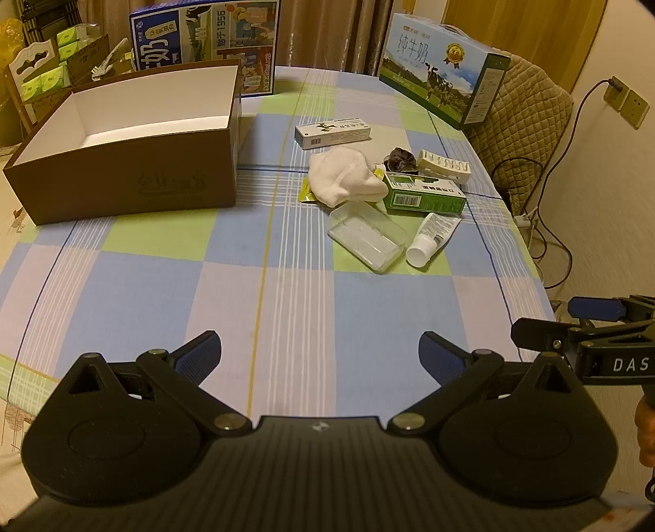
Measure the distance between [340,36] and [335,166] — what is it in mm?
1336

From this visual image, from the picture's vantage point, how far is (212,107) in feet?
1.552

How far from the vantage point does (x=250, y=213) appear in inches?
14.98

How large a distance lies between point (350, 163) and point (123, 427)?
0.366 metres

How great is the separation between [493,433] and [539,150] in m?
1.087

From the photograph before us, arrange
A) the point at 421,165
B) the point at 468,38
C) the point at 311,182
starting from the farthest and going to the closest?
the point at 468,38, the point at 421,165, the point at 311,182

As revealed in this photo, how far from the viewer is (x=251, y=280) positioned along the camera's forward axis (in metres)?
0.323

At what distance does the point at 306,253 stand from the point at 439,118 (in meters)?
0.517

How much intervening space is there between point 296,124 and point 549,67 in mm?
845

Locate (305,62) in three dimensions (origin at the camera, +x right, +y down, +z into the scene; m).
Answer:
(-0.089, -1.103, 1.454)

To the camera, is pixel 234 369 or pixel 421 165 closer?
pixel 234 369

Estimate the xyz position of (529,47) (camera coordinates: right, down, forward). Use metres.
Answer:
(0.615, -0.628, 0.572)

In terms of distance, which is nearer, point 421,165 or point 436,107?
point 421,165

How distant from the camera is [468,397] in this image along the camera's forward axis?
0.221 ft

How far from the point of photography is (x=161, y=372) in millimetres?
77

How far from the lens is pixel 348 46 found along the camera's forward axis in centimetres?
129.1

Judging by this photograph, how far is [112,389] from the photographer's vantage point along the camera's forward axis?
2.41 inches

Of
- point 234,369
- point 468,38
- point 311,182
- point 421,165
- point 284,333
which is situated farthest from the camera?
point 468,38

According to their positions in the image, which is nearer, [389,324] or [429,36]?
[389,324]

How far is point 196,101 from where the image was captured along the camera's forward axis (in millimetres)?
453

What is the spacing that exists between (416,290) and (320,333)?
0.125m

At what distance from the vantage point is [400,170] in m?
0.435

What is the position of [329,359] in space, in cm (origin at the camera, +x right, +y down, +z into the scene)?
(0.8, 9.6, 28.4)
